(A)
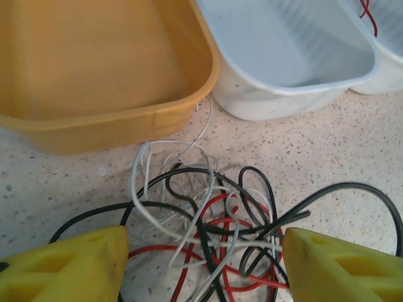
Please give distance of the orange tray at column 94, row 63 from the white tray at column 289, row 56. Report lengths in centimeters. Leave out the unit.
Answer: 22.1
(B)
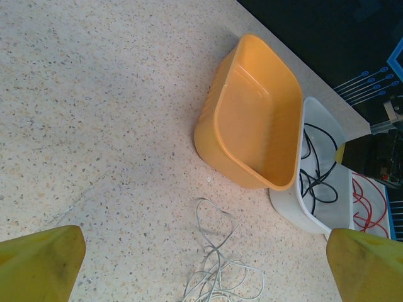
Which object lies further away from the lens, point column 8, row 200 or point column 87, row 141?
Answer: point column 87, row 141
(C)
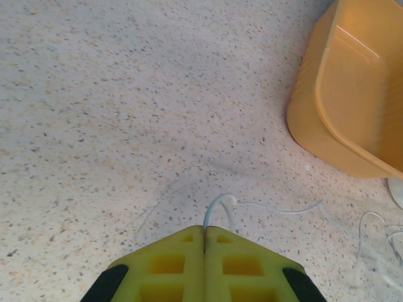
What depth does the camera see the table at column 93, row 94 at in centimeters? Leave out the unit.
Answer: 22.8
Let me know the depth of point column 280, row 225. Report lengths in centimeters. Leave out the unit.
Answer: 25.4
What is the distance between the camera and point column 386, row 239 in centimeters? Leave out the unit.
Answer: 29.4
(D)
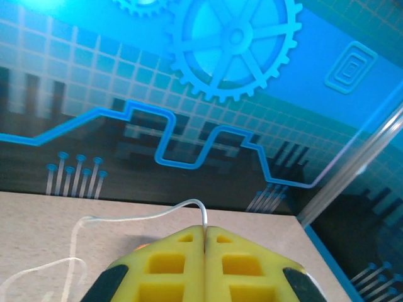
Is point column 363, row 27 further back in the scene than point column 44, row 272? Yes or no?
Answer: yes
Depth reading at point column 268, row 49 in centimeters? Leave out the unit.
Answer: 52.9
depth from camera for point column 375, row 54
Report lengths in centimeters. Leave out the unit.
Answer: 60.9
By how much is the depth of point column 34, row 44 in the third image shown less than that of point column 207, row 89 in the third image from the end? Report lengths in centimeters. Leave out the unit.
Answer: 17.2
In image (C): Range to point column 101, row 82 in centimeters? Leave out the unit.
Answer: 23.3
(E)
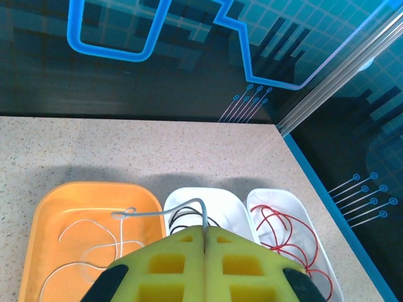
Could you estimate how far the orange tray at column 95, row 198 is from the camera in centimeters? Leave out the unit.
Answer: 37.0
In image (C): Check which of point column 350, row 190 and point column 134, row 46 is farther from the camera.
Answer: point column 350, row 190
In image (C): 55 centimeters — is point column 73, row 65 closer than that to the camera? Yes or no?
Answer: yes
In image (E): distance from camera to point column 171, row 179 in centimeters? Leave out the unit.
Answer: 49.1
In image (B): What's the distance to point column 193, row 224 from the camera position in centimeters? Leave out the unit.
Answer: 30.9
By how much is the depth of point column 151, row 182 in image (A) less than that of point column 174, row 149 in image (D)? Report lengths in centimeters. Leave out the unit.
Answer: 42.8
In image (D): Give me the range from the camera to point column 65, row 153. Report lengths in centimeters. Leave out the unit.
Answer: 54.3
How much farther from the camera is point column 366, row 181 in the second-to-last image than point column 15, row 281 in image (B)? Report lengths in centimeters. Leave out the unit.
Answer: 74.9
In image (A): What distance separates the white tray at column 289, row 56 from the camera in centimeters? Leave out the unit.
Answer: 29.6
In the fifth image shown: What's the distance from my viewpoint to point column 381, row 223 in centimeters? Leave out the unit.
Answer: 63.0
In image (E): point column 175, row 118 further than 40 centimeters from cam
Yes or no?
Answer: yes
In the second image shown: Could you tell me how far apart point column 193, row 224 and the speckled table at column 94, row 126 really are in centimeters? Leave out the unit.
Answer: 16.6
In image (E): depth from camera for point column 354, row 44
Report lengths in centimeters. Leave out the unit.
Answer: 61.7
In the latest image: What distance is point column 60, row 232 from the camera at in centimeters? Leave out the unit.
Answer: 34.4
